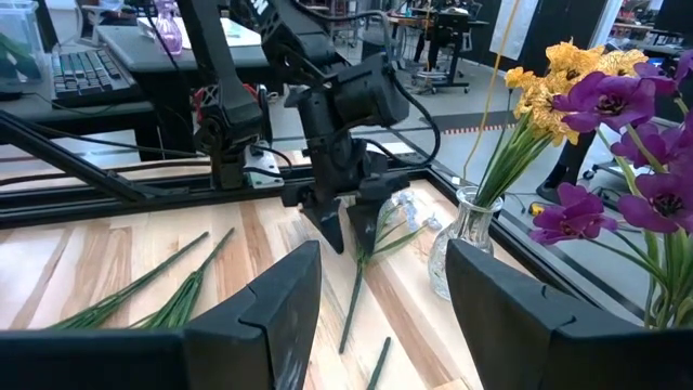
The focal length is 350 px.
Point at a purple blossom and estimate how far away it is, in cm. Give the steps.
Position in the image: (571, 221)
Endpoints: (566, 184), (574, 238)
Size in pixels = √((574 − 566)² + (238 − 184)²) = 55 px
True size ≈ 2.7 cm
Distance = focal length × true size ÷ size in pixels = 350 × 2.7 ÷ 55 = 17.2 cm
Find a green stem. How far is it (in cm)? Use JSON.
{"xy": [653, 161], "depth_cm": 15.4}
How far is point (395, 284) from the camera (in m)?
0.445
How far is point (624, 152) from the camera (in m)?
0.168
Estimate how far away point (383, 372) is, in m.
0.339
